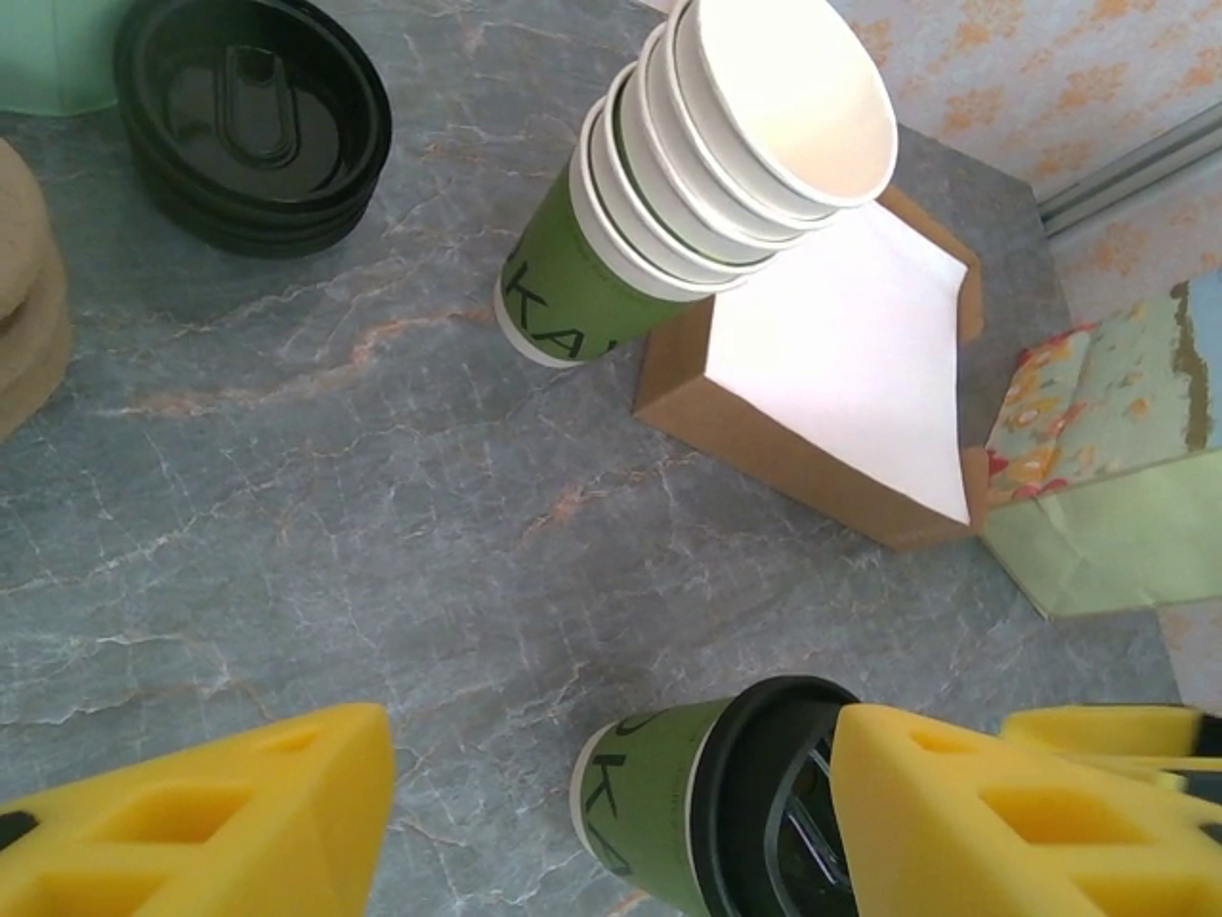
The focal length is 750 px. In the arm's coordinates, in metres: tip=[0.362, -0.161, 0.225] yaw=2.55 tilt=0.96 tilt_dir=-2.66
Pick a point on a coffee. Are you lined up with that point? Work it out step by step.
Coffee: at (657, 812)
Going straight down, the gripper lands at: (278, 739)
Gap right in the image ~ 0.105 m
Gap up in the image ~ -0.023 m
Image right, in the arm's axes = (cos(yaw), sin(yaw)) = (cos(2.55), sin(2.55)) = (-0.830, 0.558)
Image up, in the arm's axes = (-sin(yaw), cos(yaw)) = (-0.558, -0.830)
Move = gap right * image right + gap up * image up = 0.105 * (-0.830, 0.558) + (-0.023) * (-0.558, -0.830) = (-0.074, 0.078) m
Target = tip + move = (0.362, -0.161) + (-0.074, 0.078) = (0.288, -0.083) m
Distance to move = sqrt((-0.074)**2 + 0.078**2) = 0.108 m
Lined up (within 0.02 m)? 0.108 >= 0.02, so no
